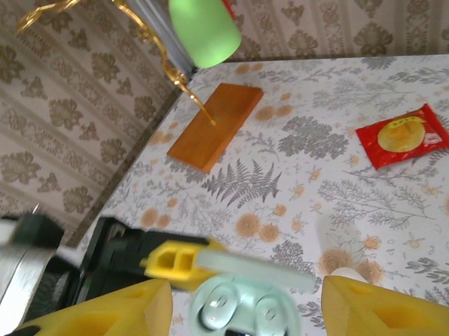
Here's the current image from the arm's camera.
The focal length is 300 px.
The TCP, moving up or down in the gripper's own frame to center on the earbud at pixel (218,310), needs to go 4.9 cm down.
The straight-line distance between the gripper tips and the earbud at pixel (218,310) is 6.2 cm.
